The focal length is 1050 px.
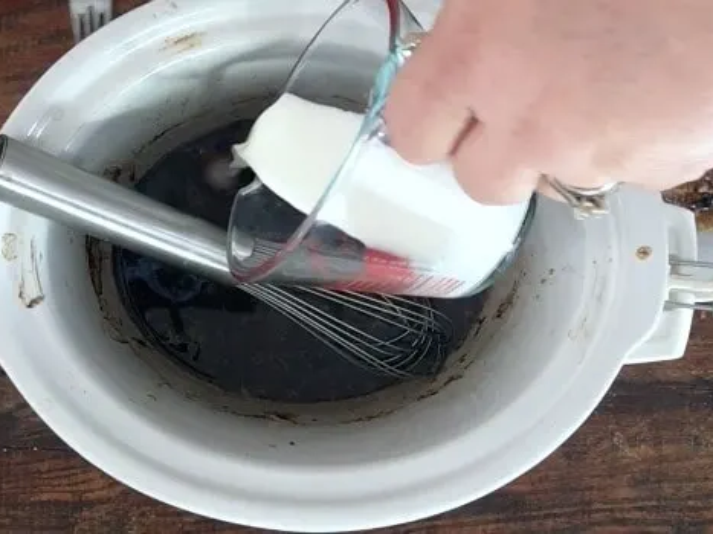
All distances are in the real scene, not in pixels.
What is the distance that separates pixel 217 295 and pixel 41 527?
152 mm

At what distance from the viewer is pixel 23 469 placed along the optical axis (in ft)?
1.79

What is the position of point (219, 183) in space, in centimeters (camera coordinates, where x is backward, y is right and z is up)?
(-55, -7, 4)

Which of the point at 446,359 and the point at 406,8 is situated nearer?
the point at 406,8

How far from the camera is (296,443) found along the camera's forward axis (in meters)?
0.47

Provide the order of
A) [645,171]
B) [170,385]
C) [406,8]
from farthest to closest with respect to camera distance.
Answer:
[170,385] > [406,8] > [645,171]

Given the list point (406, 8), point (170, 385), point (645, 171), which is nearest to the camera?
point (645, 171)

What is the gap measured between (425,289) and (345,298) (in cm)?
8

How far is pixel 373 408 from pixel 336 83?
16cm

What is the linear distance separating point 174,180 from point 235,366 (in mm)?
103

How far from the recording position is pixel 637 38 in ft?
0.88

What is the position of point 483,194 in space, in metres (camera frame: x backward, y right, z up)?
(-0.35, 0.04, 0.02)

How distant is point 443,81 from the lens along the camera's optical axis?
1.02 ft

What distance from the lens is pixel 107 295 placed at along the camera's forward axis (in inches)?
20.8

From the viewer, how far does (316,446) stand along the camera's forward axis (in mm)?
466

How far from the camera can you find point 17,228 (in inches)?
17.3

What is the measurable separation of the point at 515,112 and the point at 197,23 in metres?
0.19

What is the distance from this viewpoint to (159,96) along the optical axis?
1.61 feet

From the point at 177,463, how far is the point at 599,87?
0.24 metres

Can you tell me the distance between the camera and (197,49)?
46 centimetres

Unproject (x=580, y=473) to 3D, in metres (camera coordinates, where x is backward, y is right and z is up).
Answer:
(-0.57, 0.12, -0.11)

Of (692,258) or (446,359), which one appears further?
(446,359)
